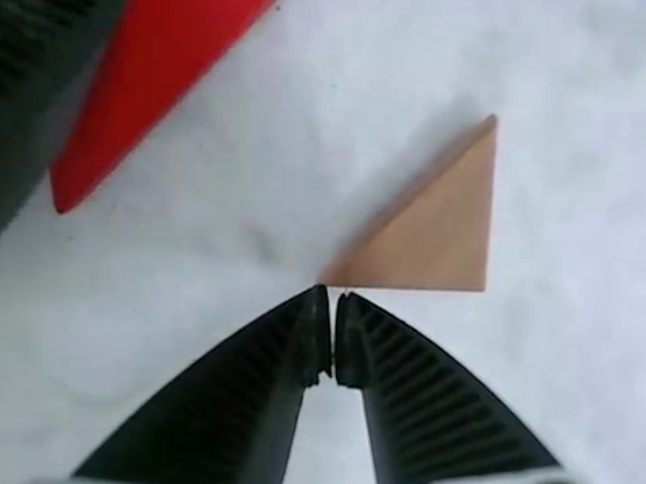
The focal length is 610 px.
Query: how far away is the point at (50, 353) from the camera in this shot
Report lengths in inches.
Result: 6.2 inches.
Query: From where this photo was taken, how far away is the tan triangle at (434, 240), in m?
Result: 0.134 meters.
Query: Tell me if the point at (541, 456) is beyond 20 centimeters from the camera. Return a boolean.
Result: False
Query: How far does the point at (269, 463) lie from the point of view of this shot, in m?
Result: 0.101 meters.
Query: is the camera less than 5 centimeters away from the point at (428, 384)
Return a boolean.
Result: False
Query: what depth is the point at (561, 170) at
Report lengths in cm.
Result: 13.6 centimeters.
